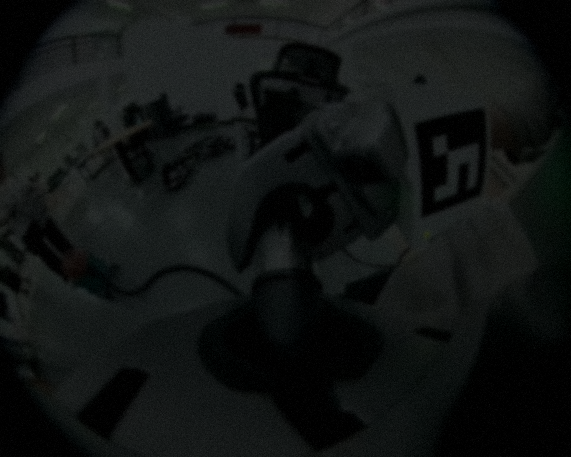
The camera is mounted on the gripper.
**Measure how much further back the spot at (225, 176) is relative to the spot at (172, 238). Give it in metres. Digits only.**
0.61

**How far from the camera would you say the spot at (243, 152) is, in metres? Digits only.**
2.10

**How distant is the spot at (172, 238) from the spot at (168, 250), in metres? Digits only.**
0.12

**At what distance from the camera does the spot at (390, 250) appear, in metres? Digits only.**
1.25

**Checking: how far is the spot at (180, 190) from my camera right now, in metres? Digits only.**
1.39

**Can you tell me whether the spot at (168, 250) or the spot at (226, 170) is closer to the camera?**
spot at (168, 250)

